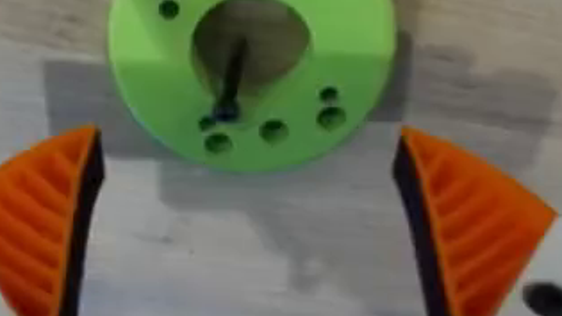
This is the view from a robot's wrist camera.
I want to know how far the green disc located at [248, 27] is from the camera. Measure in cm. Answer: about 21.5cm
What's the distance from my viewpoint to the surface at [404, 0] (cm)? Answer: about 21.3cm
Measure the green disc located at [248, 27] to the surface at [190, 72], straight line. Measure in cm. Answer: about 2.7cm
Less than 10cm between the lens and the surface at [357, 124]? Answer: no
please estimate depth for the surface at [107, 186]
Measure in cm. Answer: about 24.5cm
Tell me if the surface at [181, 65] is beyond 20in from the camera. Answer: no
